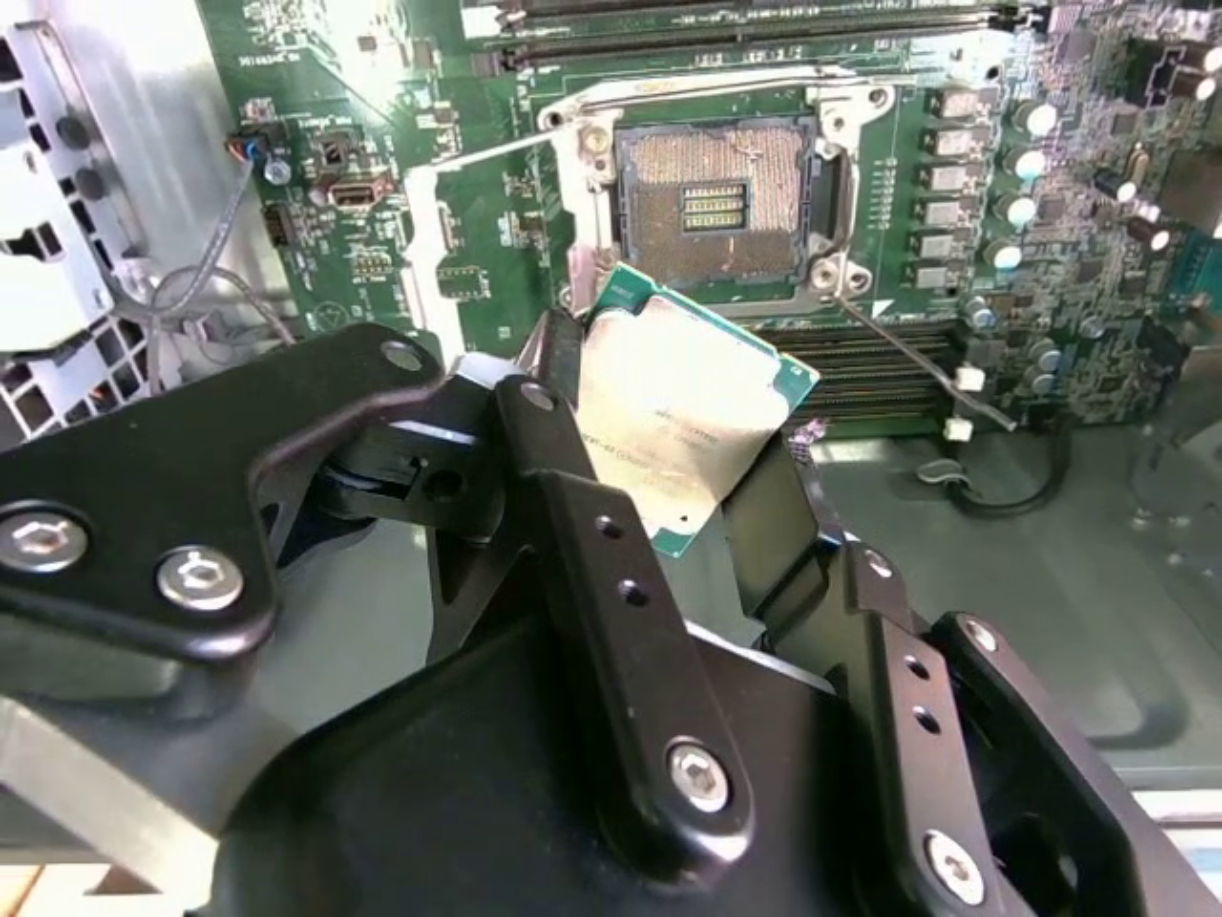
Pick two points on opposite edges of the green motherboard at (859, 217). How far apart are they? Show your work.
True size ≈ 28.3 cm
Edge pixels: (266, 217), (1209, 217)
Size in the image = 1209 - 266 = 943 px
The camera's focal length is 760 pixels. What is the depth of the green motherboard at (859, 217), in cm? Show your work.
Distance = focal length × true size / size in the image = 760 × 28.3 / 943 = 22.8 cm
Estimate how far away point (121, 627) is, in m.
0.056
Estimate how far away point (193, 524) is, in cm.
6.6
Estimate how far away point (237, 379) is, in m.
0.085
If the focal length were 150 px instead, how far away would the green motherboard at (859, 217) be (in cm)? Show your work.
Distance = focal length × true size / size in the image = 150 × 28.3 / 943 = 4.5 cm
